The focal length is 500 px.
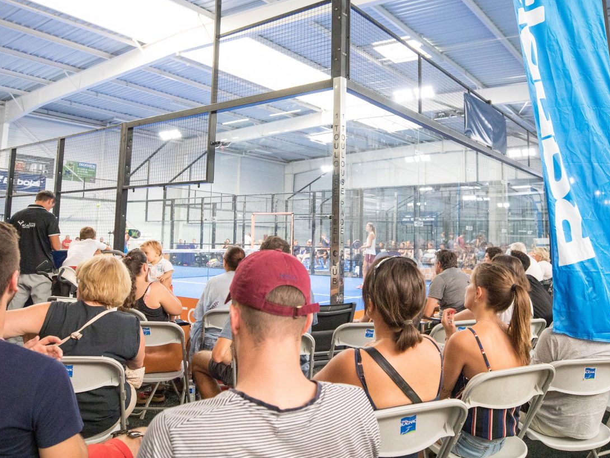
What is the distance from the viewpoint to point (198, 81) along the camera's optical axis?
13169 millimetres

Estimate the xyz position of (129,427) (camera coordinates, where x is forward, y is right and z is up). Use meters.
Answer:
(3.70, -1.22, -1.38)

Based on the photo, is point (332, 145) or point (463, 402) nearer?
point (463, 402)

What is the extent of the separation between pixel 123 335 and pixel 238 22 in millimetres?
7951

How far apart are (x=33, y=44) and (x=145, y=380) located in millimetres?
10583

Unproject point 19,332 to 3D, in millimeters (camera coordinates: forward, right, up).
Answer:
(2356, -1271, -454)

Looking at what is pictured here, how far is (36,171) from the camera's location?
15.5m

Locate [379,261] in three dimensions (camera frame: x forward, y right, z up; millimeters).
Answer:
(2298, 348, -145)

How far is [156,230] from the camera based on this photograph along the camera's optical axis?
1955 centimetres

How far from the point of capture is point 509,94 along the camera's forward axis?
11693mm

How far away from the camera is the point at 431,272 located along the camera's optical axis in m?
8.45

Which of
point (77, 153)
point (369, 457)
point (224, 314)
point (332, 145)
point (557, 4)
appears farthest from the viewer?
point (77, 153)

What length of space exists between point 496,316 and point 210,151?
12.7ft

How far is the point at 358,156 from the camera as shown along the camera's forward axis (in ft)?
33.0

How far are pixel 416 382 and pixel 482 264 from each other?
892 mm

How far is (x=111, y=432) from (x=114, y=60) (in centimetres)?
1090

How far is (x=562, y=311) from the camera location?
2.52 meters

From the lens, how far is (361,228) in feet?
24.8

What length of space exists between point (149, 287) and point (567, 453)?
10.6 ft

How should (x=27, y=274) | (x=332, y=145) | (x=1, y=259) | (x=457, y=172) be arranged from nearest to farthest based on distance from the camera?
(x=1, y=259)
(x=332, y=145)
(x=27, y=274)
(x=457, y=172)

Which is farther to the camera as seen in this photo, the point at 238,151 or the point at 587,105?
the point at 238,151

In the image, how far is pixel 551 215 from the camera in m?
2.59

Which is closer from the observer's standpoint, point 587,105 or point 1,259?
point 1,259
